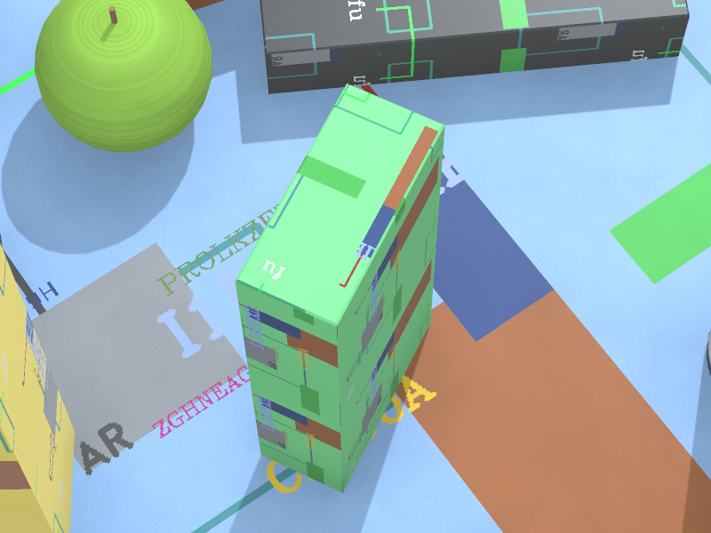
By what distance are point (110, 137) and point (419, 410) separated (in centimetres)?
17.4

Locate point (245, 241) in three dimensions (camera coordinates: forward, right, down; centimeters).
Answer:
(86.8, -4.8, -1.1)

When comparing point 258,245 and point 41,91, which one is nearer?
point 258,245

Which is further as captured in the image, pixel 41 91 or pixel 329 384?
pixel 41 91

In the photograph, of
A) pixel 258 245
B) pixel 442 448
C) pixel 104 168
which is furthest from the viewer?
pixel 104 168

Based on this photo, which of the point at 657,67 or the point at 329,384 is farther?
the point at 657,67

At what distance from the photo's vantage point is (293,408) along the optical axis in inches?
29.66

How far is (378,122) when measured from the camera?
0.69 metres

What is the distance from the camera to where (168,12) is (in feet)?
2.76

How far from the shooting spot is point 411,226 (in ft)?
2.33

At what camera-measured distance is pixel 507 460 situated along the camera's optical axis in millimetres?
826

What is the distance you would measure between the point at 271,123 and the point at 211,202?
0.156ft

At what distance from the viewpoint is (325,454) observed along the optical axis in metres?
0.79

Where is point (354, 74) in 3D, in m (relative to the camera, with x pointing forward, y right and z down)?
(0.889, -0.001, -0.086)

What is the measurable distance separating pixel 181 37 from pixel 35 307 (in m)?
0.13

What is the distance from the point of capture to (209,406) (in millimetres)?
836

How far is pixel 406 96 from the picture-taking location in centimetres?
89.7

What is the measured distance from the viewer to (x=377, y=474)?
82.3cm

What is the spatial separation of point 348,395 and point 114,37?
0.646ft

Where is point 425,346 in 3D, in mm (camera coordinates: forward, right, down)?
(847, 30, 34)

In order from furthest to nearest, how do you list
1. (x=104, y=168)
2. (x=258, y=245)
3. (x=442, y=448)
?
(x=104, y=168), (x=442, y=448), (x=258, y=245)

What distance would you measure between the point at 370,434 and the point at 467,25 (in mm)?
186
